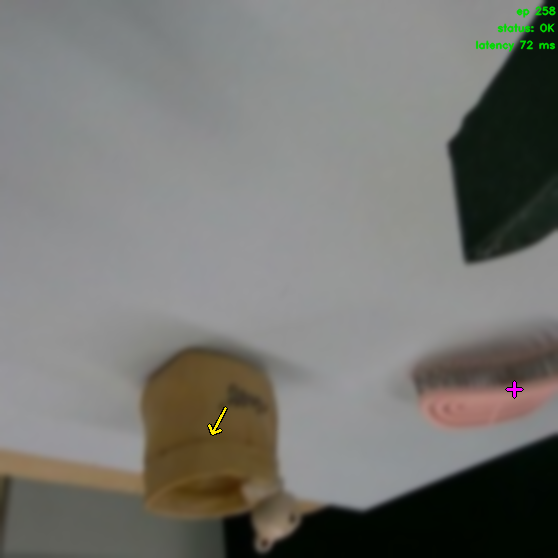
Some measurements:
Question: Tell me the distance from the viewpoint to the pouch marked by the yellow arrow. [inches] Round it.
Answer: 11 inches

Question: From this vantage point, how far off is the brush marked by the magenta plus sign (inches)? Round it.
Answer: 14 inches

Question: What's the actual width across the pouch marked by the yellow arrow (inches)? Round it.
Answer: 3 inches

